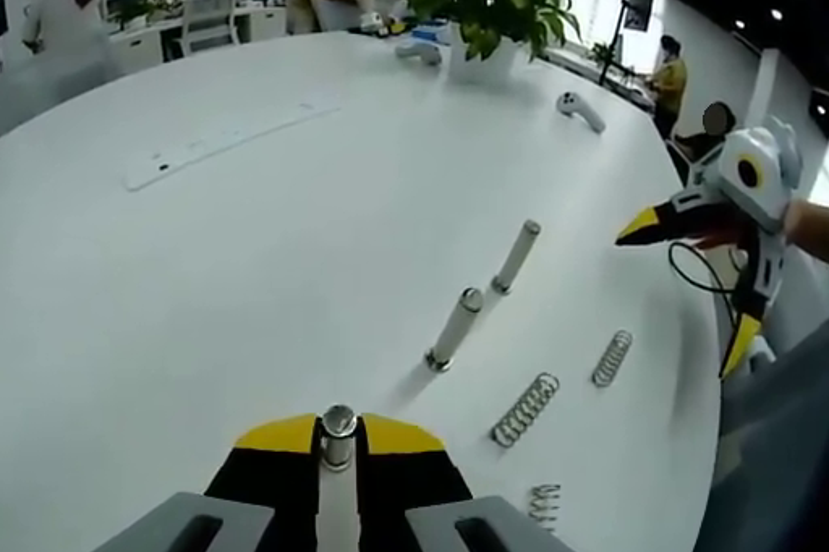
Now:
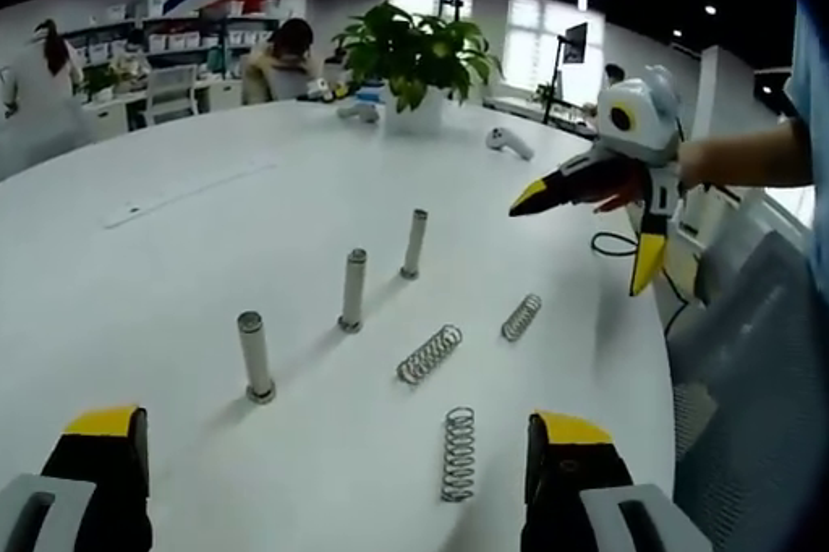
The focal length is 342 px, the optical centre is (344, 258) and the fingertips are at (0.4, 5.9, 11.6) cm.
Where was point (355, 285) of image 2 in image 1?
[460, 329]
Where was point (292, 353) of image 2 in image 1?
[373, 398]
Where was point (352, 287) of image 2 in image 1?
[455, 329]
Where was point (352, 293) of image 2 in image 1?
[453, 335]
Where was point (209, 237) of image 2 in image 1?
[256, 209]
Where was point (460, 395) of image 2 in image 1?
[549, 463]
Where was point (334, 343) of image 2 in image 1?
[420, 386]
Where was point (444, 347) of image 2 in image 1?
[541, 404]
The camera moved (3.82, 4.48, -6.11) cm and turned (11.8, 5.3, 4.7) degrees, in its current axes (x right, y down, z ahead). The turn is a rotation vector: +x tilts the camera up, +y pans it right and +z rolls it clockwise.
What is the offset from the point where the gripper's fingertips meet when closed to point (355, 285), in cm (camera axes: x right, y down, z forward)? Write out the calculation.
Same point in image 1: (460, 329)
Lens distortion: small
With the camera's turn undone = (460, 329) rotated by (-11.8, -5.3, -4.7) degrees = (440, 394)
Parallax in y = 394 - 285 = 109 px
Pixels from centre = 394 - 258 = 136 px
Depth = (focal length * move down - pixels from centre * move ahead) / parallax = (342 * 4.48 - 136 * (-6.11)) / 109 = (1532.16 - (-830.96)) / 109 = 2363.12 / 109 = 21.7 cm
Right of the camera = (x - centre x) * depth / focal length = (355 - 344) * 21.7 / 342 = 0.7 cm
Down from the camera = (y - centre y) * depth / focal length = (285 - 258) * 21.7 / 342 = 1.7 cm
Offset = (right, down, depth) - fingertips = (0.7, 1.7, 21.7) - (0.4, 5.9, 11.6) = (0.3, -4.2, 10.1) cm
Between the fingers? no
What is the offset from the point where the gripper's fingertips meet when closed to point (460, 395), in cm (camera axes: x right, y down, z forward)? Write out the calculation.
Same point in image 1: (549, 463)
Lens distortion: too large to triangulate
Depth by eye: about 18.3 cm
Right of the camera: about 6.9 cm
Down from the camera: about 8.1 cm
Offset = (right, down, depth) - fingertips = (6.9, 8.1, 18.3) - (0.4, 5.9, 11.6) = (6.5, 2.2, 6.7) cm
Between the fingers? no
